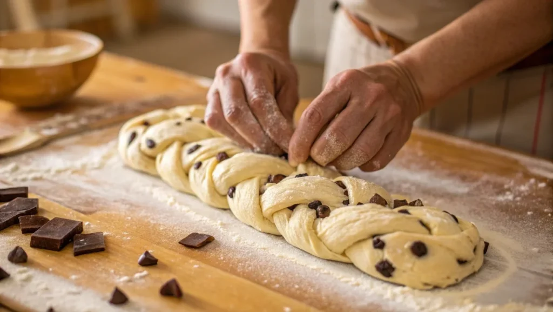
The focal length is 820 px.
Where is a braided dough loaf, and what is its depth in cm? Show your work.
Location: (303, 202)
Endpoints: (121, 130), (478, 269)
Apparent span = sqrt((478 - 121)^2 + (269 - 130)^2) = 383 px
Physical span ≈ 32.8 cm
Depth = focal length * physical span / apparent span = 820 * 32.8 / 383 = 70.2 cm
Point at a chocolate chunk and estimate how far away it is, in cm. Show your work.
Location: (55, 234)
Endpoints: (30, 244), (82, 223)
Apparent span = sqrt((82 - 30)^2 + (244 - 223)^2) = 56 px
Physical span ≈ 4.7 cm
Depth = focal length * physical span / apparent span = 820 * 4.7 / 56 = 68.8 cm
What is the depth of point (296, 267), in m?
0.675
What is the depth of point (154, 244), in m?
0.698
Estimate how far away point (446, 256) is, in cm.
63.9
